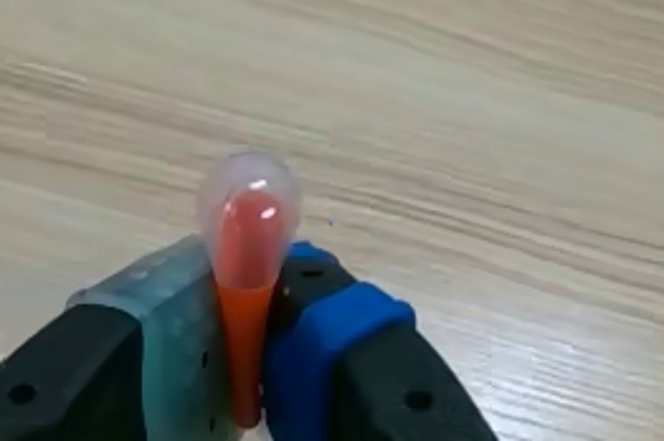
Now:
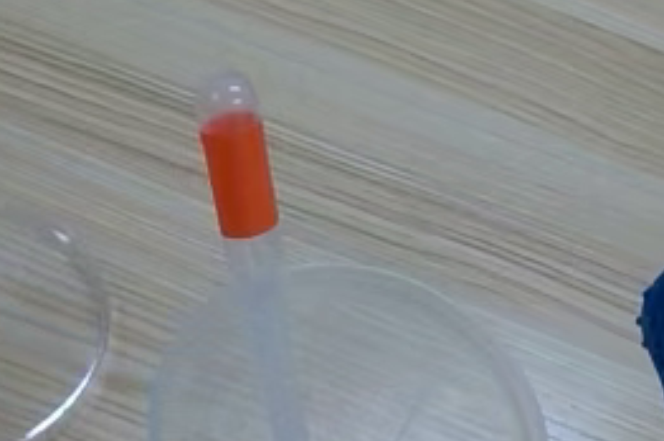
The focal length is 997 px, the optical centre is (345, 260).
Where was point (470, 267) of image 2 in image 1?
[358, 229]
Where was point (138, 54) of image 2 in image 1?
out of view
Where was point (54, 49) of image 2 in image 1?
out of view
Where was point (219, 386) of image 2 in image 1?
out of view
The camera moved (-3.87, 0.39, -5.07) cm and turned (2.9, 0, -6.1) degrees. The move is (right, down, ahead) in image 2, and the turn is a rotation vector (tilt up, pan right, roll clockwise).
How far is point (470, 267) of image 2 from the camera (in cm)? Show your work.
Match in image 1: (358, 229)
Lens distortion: small
With the camera's turn undone = (358, 229) rotated by (-2.9, 0, 6.1) degrees = (359, 281)
Shift in x = 359 - 470 = -111 px
Pixels from centre = 359 - 345 = 14 px
Depth = (focal length * move right - pixels from centre * move ahead) / shift = (997 * (-3.87) - 14 * (-5.07)) / (-111) = (-3858.39 - (-70.98)) / (-111) = -3787.41 / (-111) = 34.1 cm
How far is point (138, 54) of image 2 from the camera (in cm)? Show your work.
Match in image 1: out of view, so can't triangulate
Estimated depth ~ 36.5 cm
